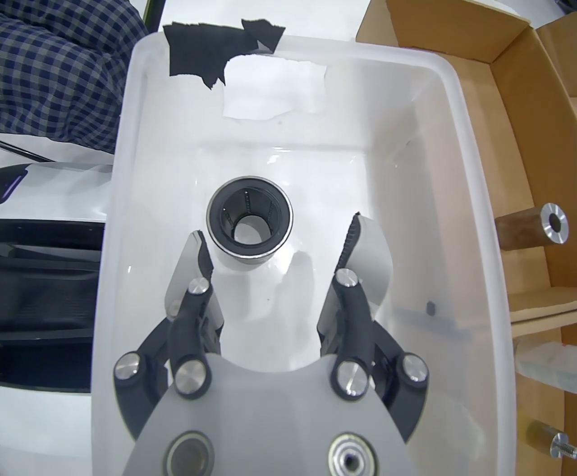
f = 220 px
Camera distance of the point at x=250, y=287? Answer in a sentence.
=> In camera coordinates, the point at x=250, y=287 has a depth of 0.188 m.
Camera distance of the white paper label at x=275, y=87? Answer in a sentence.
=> In camera coordinates, the white paper label at x=275, y=87 has a depth of 0.159 m.
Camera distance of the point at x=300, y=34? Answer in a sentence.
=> In camera coordinates, the point at x=300, y=34 has a depth of 0.250 m.
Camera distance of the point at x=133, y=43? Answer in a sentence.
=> In camera coordinates, the point at x=133, y=43 has a depth of 0.375 m.
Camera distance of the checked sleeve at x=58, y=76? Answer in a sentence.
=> In camera coordinates, the checked sleeve at x=58, y=76 has a depth of 0.293 m.
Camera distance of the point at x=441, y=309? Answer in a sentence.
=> In camera coordinates, the point at x=441, y=309 has a depth of 0.134 m.
